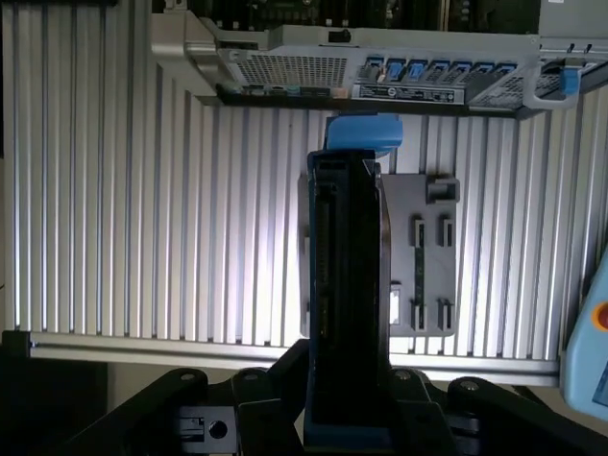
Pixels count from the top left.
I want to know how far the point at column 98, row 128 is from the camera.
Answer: It's about 521 millimeters away.
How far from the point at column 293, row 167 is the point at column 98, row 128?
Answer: Roughly 274 millimeters.
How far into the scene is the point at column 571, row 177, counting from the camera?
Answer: Roughly 516 millimeters from the viewpoint.
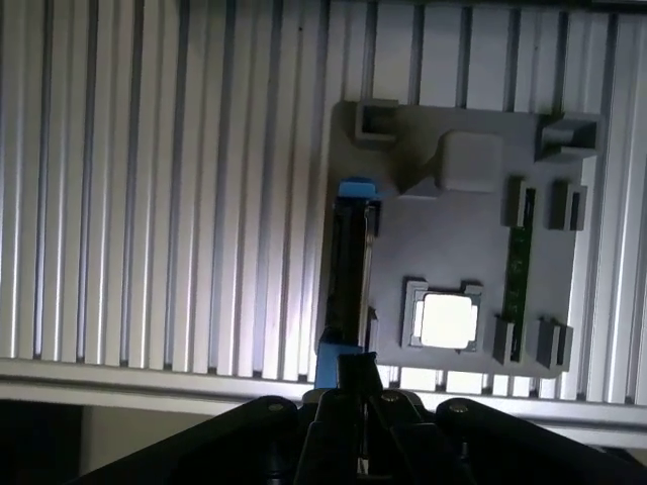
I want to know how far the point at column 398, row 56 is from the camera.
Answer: It's about 391 millimeters away.
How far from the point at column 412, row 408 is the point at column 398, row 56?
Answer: Roughly 368 millimeters.
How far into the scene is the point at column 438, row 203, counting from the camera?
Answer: Roughly 399 millimeters from the viewpoint.
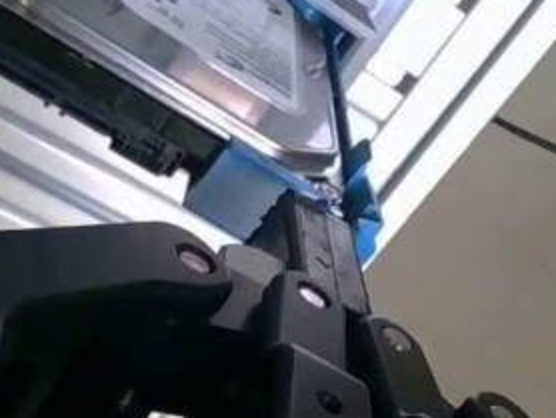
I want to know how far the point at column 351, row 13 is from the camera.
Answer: It's about 288 millimeters away.
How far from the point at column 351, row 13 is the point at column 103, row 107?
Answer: Roughly 136 millimeters.
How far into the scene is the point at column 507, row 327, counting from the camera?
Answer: Roughly 1532 millimeters from the viewpoint.
